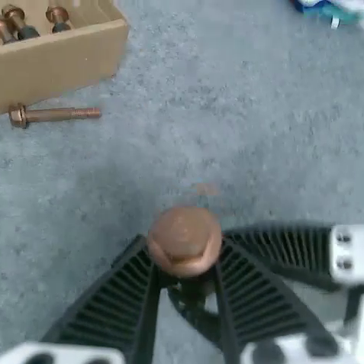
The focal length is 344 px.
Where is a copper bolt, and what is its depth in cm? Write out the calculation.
Position in the image: (184, 241)
Endpoints: (183, 277), (186, 206)
Apparent span = sqrt((186 - 183)^2 + (277 - 206)^2) = 71 px
Actual span: about 2.2 cm
Distance = focal length * actual span / apparent span = 344 * 2.2 / 71 = 10.7 cm
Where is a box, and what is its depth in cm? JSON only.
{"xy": [41, 64], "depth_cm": 26.6}
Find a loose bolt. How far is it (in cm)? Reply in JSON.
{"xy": [52, 115], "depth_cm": 29.3}
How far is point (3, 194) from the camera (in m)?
0.258
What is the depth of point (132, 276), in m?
0.099
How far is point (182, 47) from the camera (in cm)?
41.2
